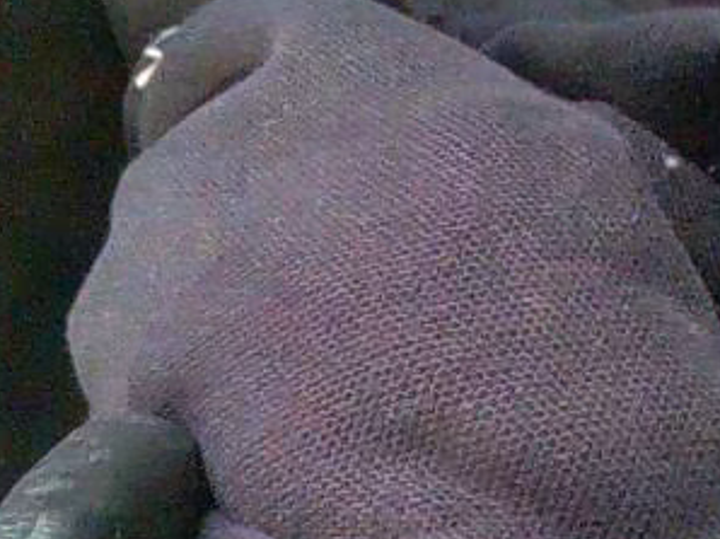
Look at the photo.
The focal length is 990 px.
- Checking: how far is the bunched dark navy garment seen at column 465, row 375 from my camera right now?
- 8.4cm
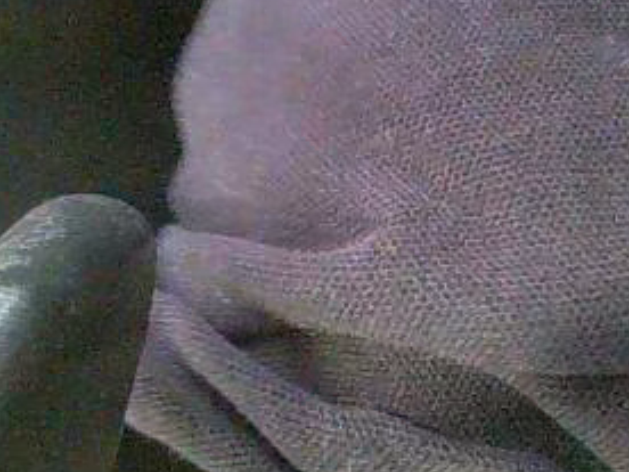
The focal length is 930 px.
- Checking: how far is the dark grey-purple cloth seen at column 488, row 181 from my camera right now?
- 10.2cm
